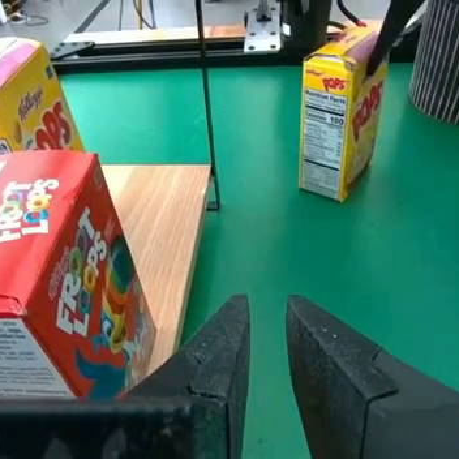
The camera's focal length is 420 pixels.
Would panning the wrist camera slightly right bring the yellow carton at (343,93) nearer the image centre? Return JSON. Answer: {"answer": "yes"}
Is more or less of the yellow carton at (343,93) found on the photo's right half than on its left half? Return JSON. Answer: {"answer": "more"}
